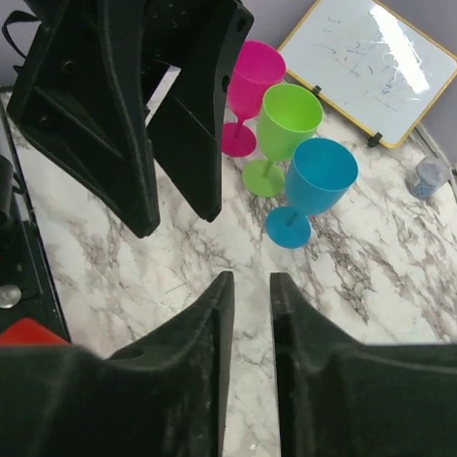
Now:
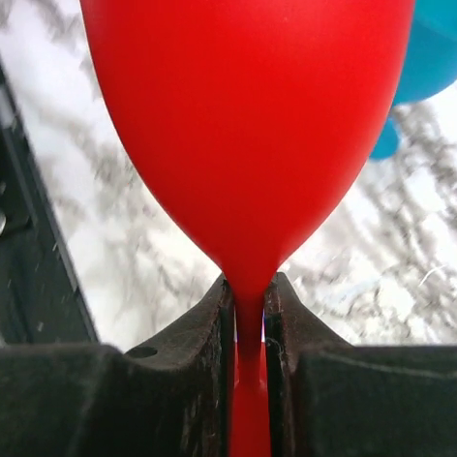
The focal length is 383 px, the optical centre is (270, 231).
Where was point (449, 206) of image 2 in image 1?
[343, 282]
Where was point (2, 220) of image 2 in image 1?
[19, 292]
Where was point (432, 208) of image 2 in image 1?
[330, 284]
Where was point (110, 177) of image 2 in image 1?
[97, 259]
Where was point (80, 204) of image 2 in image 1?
[74, 280]
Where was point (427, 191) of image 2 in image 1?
[328, 271]
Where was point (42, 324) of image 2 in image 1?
hidden
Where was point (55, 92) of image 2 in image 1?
[60, 196]
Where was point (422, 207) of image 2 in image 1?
[322, 284]
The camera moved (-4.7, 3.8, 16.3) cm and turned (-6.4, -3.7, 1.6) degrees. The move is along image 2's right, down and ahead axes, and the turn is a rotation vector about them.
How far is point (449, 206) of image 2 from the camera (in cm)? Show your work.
In image 1: (343, 282)
Lens distortion: small
Corrected for the turn = (343, 282) rotated by (6.4, 3.7, -1.6) degrees = (369, 237)
Disparity in x = 369 - 449 = -80 px
Pixels from centre = 369 - 270 = 99 px
Depth = (focal length · move right - pixels from centre · move ahead) / disparity = (383 · (-4.7) - 99 · 16.3) / (-80) = (-1800.1 - 1613.7) / (-80) = -3413.8 / (-80) = 42.7 cm
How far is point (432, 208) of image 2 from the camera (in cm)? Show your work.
In image 1: (330, 284)
Lens distortion: small
Corrected for the turn = (330, 284) rotated by (6.4, 3.7, -1.6) degrees = (356, 239)
Disparity in x = 356 - 432 = -76 px
Pixels from centre = 356 - 270 = 86 px
Depth = (focal length · move right - pixels from centre · move ahead) / disparity = (383 · (-4.7) - 86 · 16.3) / (-76) = (-1800.1 - 1401.8) / (-76) = -3201.9 / (-76) = 42.1 cm
